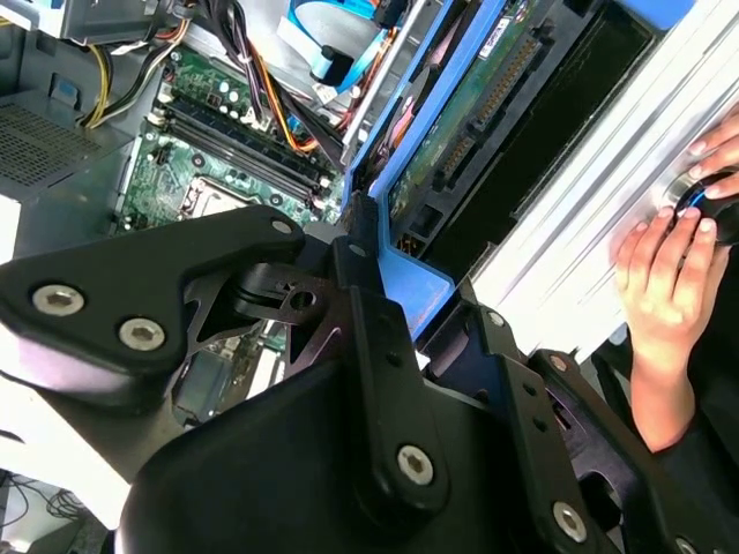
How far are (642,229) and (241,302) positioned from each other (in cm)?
44.4

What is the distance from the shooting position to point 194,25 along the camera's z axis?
35.2cm

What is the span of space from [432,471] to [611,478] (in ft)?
0.174

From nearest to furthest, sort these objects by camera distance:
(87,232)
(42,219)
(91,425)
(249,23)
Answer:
(91,425) → (42,219) → (249,23) → (87,232)

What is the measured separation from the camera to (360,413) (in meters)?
0.069

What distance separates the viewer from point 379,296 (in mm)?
95

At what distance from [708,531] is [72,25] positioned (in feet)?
1.014

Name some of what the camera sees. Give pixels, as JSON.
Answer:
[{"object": "disk", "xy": [462, 128]}]

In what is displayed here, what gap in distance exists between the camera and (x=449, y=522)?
0.065 metres

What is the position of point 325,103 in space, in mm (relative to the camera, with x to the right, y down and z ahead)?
(-32, -127, 339)

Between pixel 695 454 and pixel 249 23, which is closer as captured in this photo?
pixel 249 23

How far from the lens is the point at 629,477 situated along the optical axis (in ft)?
0.297

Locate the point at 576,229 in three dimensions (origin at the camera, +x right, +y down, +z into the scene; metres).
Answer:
(0.205, -0.045, 0.448)

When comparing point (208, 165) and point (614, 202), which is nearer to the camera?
point (208, 165)

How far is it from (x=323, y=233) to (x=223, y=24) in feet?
0.784

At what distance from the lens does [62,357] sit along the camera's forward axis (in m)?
0.059

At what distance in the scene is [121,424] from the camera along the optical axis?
6.4 centimetres

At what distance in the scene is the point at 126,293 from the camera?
71 mm
